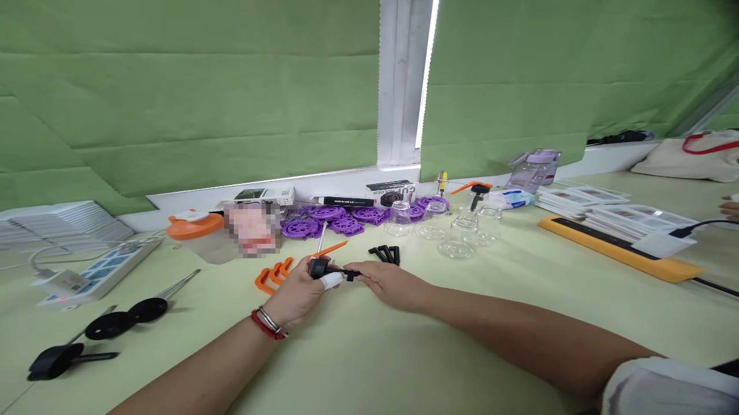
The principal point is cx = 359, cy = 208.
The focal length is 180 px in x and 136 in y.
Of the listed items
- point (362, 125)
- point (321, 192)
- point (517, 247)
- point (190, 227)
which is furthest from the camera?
point (321, 192)

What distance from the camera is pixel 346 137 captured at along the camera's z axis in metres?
0.54

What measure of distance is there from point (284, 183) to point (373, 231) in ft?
1.06

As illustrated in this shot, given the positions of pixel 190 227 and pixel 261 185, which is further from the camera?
pixel 261 185

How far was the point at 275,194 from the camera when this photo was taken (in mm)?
503

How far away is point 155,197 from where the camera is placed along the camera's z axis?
0.52m

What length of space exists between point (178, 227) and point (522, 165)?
97.4 cm

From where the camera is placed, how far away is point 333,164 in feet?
1.90

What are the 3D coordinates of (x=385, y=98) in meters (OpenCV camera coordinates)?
(0.075, -0.415, 0.527)

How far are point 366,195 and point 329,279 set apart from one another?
1.340ft

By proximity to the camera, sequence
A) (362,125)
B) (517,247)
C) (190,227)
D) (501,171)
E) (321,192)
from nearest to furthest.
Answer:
(190,227) → (517,247) → (362,125) → (321,192) → (501,171)

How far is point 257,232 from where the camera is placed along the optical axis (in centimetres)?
43.0

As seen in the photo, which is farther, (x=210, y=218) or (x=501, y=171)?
(x=501, y=171)

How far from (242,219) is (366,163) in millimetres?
414

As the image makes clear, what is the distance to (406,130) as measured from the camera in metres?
0.60

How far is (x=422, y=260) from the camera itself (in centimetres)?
38.9

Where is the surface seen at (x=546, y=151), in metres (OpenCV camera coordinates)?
(0.588, -0.233, 0.576)

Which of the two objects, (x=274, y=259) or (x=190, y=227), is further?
(x=274, y=259)

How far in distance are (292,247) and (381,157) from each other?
482mm

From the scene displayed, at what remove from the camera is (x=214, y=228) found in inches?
14.93

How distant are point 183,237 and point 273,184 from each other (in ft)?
0.87

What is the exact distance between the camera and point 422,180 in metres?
0.64

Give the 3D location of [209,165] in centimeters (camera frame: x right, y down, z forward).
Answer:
(-38.7, -14.3, 47.6)
